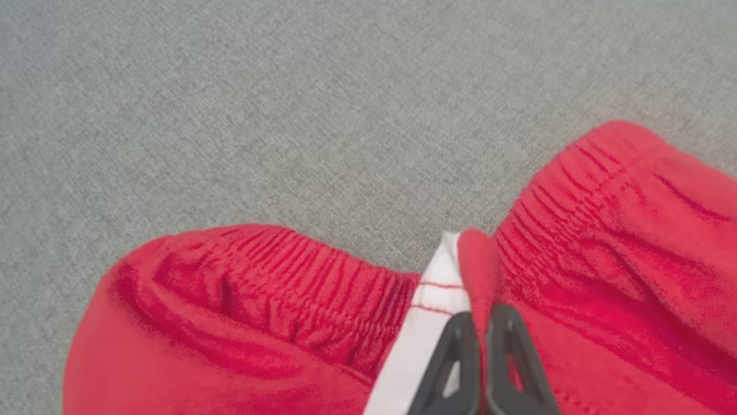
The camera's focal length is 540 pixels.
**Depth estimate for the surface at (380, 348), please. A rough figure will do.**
12 cm

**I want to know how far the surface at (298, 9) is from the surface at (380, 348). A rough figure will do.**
15 cm

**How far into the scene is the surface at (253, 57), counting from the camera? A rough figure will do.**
22 cm

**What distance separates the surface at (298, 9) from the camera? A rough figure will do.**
22 cm

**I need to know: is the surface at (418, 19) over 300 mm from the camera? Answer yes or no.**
No

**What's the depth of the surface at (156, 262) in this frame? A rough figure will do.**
14 cm

